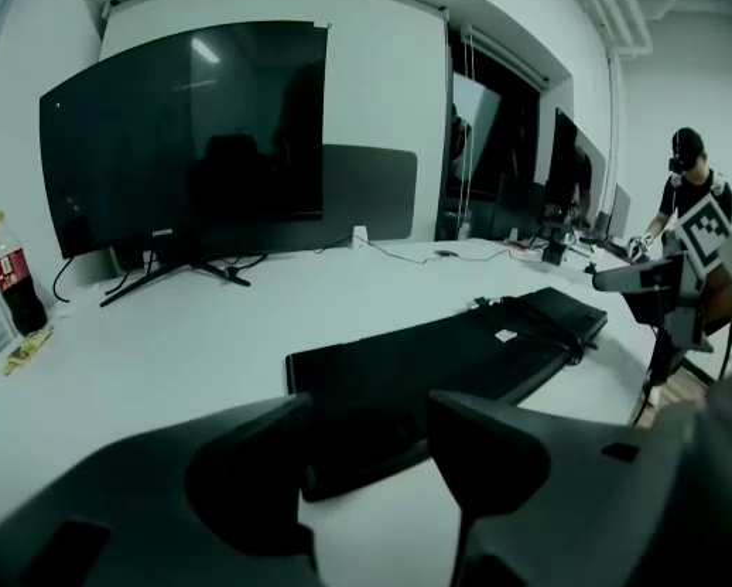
What's the range from the camera to the spot at (467,321), in centimetres?
=> around 23.2 cm
between the spot at (441,109) and the spot at (430,276) which is further from camera
=> the spot at (441,109)
Depth estimate for the spot at (352,306), please. Report lengths in centimetres.
=> around 30.4 cm
By how much does the camera's distance to the spot at (325,246) exceed its distance to the spot at (273,265), in centimetres?
=> around 9.6 cm
Distance, the spot at (352,306) to the spot at (441,109), in centimetres?
=> around 86.3 cm
